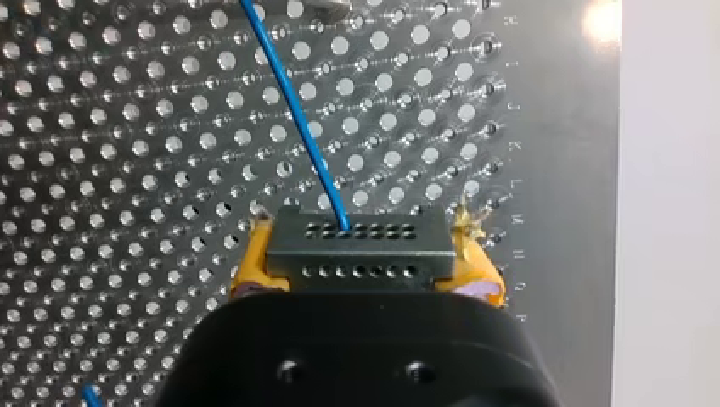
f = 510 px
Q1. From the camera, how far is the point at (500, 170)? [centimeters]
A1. 26.7 centimeters

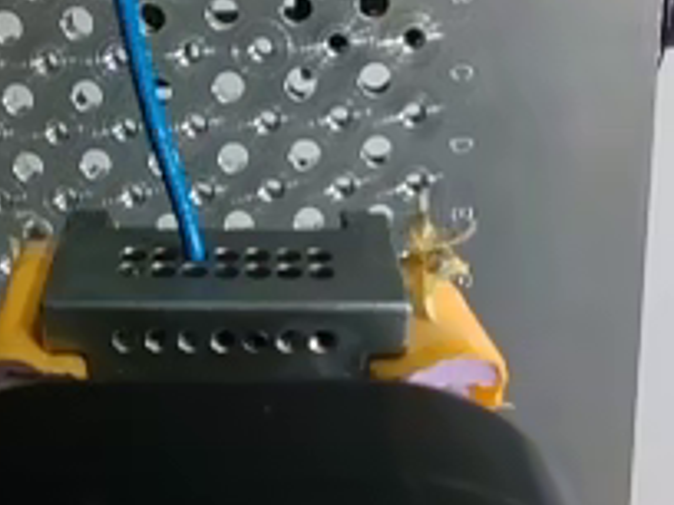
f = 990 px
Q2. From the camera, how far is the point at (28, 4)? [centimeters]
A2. 26.3 centimeters

